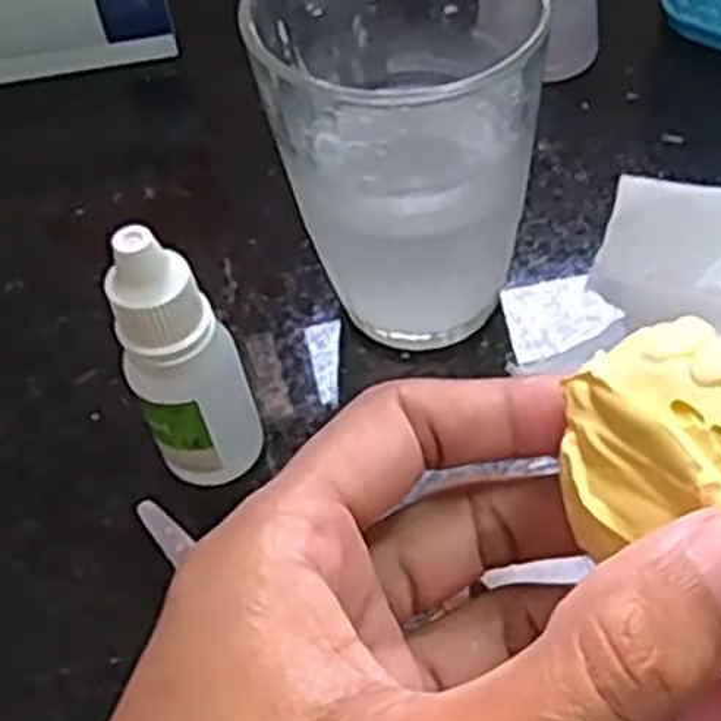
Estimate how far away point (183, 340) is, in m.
0.22
